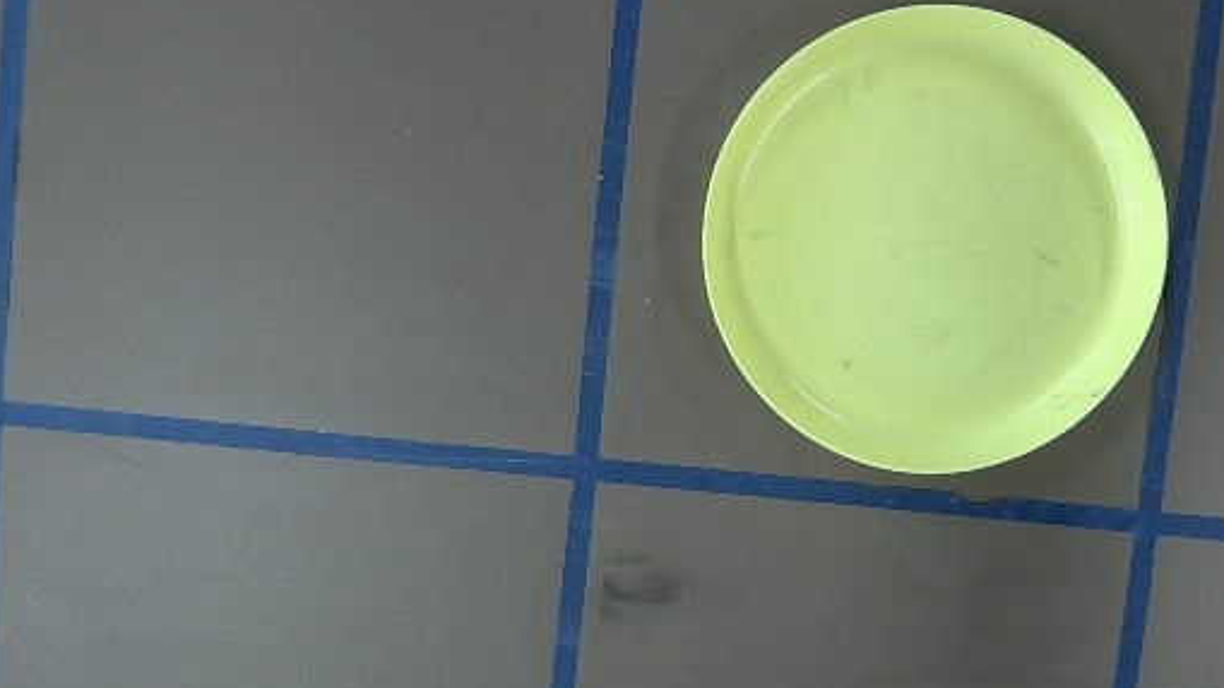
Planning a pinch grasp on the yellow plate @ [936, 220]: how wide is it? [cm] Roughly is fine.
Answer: about 19 centimetres
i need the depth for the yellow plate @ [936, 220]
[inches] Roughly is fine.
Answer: about 18 inches
